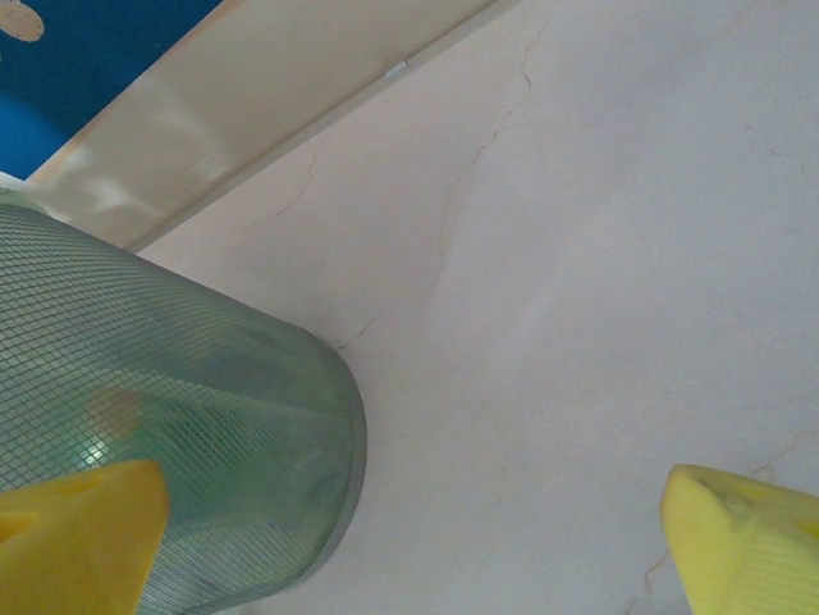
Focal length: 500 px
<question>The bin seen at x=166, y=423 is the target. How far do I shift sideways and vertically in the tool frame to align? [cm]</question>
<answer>Go 11.6 centimeters to the left and 8.3 centimeters down.</answer>
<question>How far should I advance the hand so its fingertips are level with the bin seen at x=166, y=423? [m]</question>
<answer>Around 0.116 meters to go.</answer>
